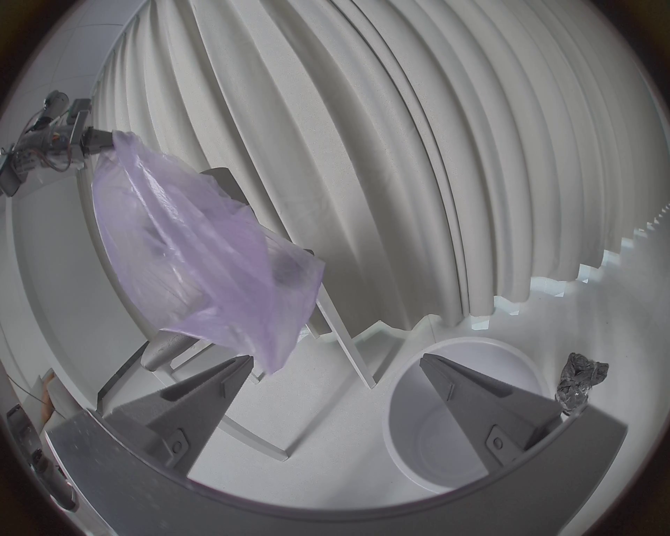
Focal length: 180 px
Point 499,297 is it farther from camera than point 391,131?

yes

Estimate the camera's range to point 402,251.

approx. 0.503 m

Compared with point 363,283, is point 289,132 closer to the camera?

yes

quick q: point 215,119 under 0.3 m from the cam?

no

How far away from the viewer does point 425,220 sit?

approx. 0.413 m

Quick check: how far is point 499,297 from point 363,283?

approx. 0.511 m

